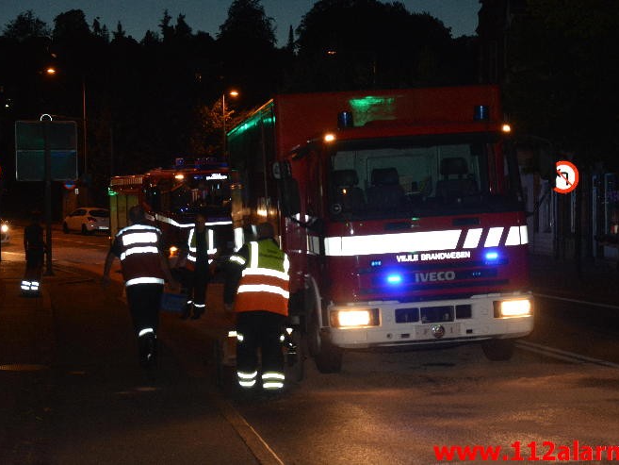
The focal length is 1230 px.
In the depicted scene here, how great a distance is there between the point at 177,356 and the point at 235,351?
292cm

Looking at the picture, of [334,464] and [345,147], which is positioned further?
[345,147]

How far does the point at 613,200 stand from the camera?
1418 inches

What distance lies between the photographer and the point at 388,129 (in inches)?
488

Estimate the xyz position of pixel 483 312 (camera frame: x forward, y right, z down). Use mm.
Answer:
(12285, 1744, 802)

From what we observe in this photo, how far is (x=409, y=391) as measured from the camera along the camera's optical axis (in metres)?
11.4

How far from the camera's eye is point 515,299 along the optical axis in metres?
12.4

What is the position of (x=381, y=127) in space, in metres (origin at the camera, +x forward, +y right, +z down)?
(12.45, 0.73, -1.06)

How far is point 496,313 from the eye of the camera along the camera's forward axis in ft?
40.4

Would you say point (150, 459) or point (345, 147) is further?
point (345, 147)

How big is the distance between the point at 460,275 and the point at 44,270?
967 inches

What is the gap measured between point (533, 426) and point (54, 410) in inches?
163

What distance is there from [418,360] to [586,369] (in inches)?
83.3

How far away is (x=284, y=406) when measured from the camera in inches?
421

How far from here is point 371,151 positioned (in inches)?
497

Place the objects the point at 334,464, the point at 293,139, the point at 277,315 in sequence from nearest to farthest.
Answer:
the point at 334,464
the point at 277,315
the point at 293,139

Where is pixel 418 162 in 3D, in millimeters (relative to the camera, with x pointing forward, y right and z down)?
(12675, 1128, -720)

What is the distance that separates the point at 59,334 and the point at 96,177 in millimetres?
51456

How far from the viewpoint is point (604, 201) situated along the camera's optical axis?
37.2 metres

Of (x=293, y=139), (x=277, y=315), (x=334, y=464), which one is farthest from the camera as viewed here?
(x=293, y=139)

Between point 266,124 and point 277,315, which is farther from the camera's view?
point 266,124

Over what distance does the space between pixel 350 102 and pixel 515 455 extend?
6385 mm

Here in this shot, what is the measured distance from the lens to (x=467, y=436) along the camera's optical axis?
8.92 meters
